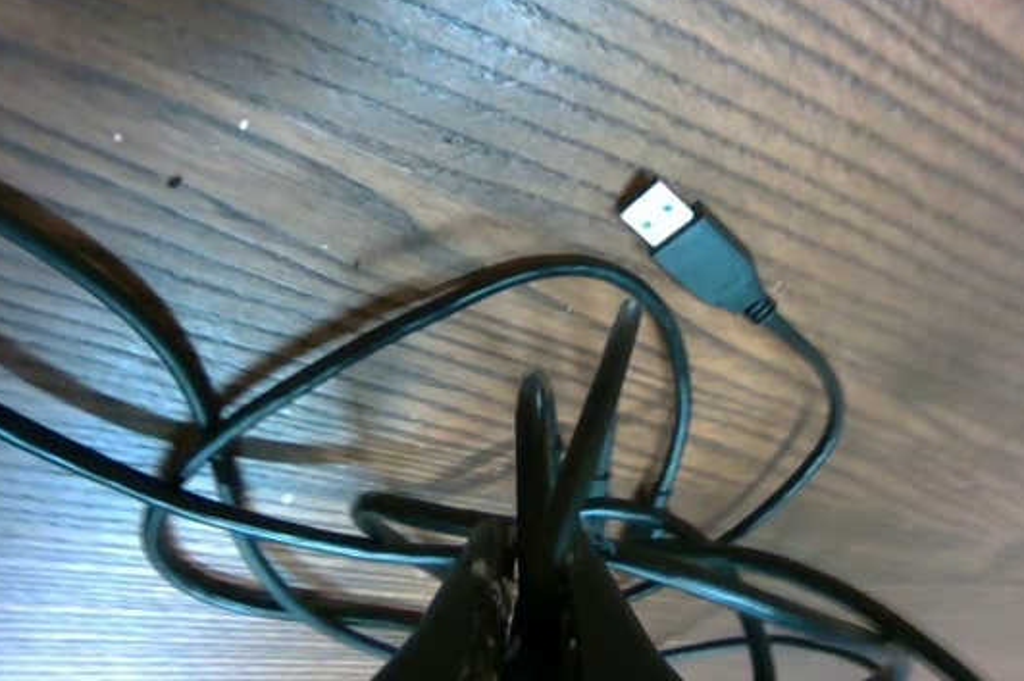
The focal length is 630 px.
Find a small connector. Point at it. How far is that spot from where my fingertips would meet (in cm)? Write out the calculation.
Where the fingertips would meet: pixel (538, 557), depth ≈ 9.5 cm
Small connector: pixel (699, 251), depth ≈ 14.7 cm
Ahead = object depth - fingertip depth = 14.7 - 9.5 = 5.2 cm
Right of the fingertips ≈ 3.7 cm
Down from the fingertips ≈ -5.4 cm
Total distance = sqrt(ahead^2 + right^2 + down^2) = sqrt(5.2^2 + 3.7^2 + (-5.4)^2) = 8.4 cm
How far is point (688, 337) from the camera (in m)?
0.170
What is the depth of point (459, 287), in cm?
13.8
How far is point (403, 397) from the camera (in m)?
0.147
